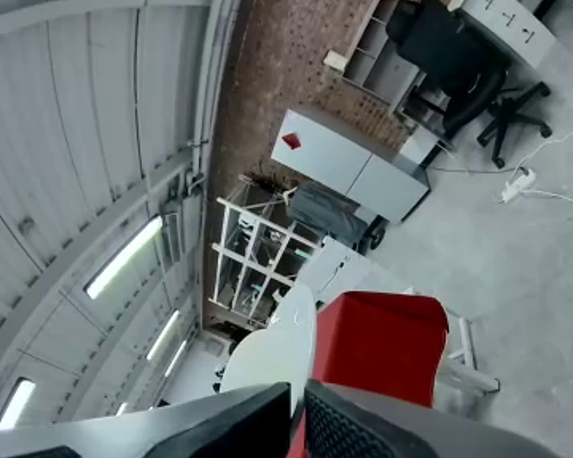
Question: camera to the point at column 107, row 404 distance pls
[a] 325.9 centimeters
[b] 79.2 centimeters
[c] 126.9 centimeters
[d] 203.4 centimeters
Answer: [a] 325.9 centimeters

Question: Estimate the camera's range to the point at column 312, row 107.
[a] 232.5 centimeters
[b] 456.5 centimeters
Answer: [a] 232.5 centimeters

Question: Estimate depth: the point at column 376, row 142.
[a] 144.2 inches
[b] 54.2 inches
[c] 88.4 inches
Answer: [c] 88.4 inches

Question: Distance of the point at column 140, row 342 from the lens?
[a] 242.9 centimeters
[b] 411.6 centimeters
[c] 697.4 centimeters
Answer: [b] 411.6 centimeters

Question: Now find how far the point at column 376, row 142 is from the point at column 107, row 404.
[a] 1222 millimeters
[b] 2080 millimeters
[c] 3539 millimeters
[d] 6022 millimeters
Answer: [d] 6022 millimeters

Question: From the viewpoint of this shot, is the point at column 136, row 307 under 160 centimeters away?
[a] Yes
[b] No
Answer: [b] No

